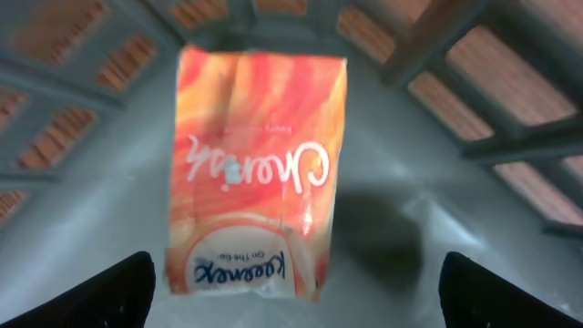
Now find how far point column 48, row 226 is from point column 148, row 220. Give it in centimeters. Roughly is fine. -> 4 centimeters
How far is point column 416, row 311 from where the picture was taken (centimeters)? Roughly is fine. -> 11 centimeters
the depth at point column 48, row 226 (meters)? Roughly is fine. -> 0.12 meters
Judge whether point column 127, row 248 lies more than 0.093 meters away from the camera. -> yes
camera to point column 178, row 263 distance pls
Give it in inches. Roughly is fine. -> 4 inches
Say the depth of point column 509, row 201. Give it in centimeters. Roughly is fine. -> 11 centimeters
